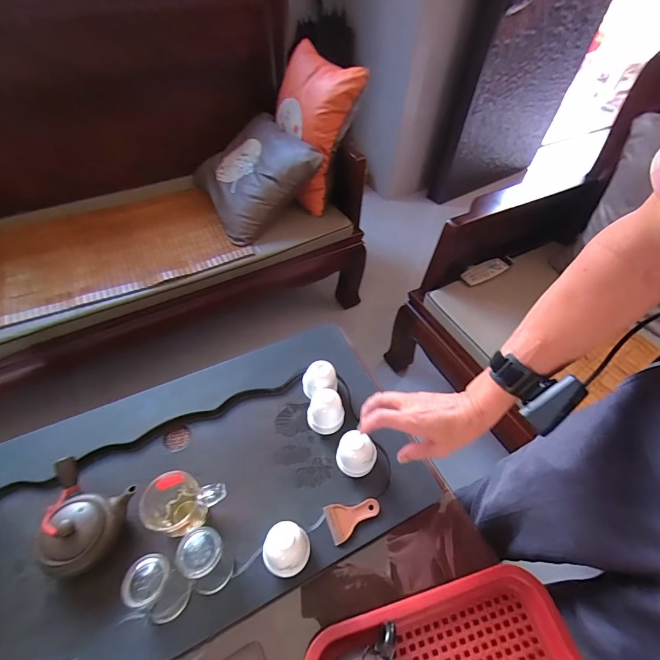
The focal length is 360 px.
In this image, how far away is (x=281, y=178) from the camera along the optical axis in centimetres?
102.3

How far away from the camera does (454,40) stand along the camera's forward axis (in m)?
1.805

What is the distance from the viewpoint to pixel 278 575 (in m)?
0.442

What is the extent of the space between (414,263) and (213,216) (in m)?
0.939

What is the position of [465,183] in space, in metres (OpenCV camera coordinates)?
(0.705, -0.766, 1.852)

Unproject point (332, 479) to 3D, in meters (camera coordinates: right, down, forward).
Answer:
(0.004, 0.226, 0.538)

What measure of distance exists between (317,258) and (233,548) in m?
0.864

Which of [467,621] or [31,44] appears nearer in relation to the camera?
[467,621]

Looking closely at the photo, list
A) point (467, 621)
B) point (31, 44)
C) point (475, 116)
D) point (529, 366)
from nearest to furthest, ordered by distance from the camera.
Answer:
point (529, 366)
point (467, 621)
point (31, 44)
point (475, 116)

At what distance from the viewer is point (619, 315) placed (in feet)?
1.136

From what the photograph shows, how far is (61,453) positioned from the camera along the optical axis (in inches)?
21.00

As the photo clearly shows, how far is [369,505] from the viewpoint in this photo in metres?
0.509

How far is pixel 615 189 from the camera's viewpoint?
35.18 inches

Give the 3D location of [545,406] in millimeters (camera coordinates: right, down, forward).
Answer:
(234, 83, 385)

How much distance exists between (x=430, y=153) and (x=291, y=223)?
1.712 metres

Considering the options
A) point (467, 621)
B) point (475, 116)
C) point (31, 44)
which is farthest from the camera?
point (475, 116)

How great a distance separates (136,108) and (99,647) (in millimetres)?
1484

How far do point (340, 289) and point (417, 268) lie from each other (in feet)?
1.716

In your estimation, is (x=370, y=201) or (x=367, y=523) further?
(x=370, y=201)

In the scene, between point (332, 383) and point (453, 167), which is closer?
point (332, 383)

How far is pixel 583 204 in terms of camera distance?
3.273ft

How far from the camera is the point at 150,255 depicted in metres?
1.041

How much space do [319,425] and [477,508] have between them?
385 millimetres
